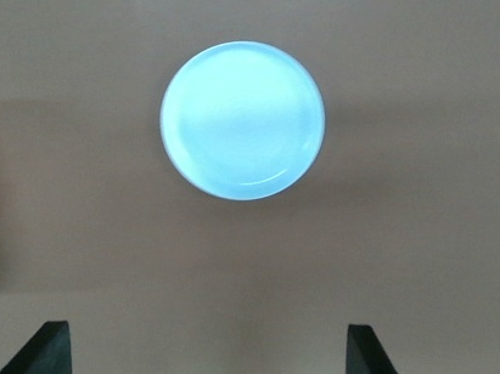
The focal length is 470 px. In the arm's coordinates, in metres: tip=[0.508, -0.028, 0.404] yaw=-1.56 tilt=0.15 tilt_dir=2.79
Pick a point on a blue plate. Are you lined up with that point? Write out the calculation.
Blue plate: at (242, 119)
Where the gripper would land: (251, 127)
Error right in the picture ≈ -0.010 m
Error up in the picture ≈ 0.010 m
Picture right, in the arm's axes = (cos(yaw), sin(yaw)) = (cos(-1.56), sin(-1.56)) = (0.011, -1.000)
Picture up, in the arm's axes = (-sin(yaw), cos(yaw)) = (1.000, 0.011)
Move = error right · picture right + error up · picture up = -0.010 · (0.011, -1.000) + 0.010 · (1.000, 0.011) = (0.010, 0.010) m
Goal = tip + move = (0.508, -0.028) + (0.010, 0.010) = (0.518, -0.018) m
Distance to move = √(0.010² + 0.010²) = 0.014 m
Lined up (within 0.02 m)? 0.014 < 0.02, so yes
